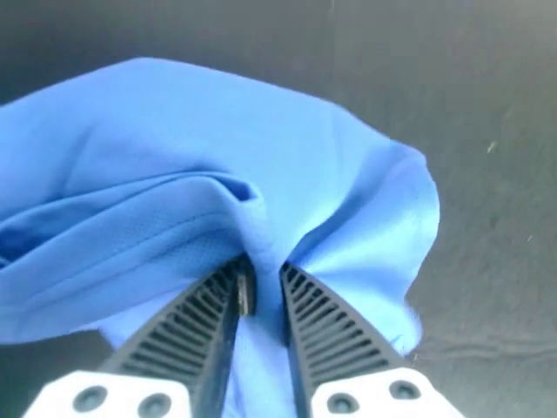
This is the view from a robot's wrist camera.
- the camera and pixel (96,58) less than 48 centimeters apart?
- Yep.
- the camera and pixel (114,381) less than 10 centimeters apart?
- Yep.
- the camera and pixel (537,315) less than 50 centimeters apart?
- Yep.
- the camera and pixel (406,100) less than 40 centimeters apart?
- Yep.
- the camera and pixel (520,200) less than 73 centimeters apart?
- Yep.
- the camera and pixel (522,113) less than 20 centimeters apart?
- Nope.
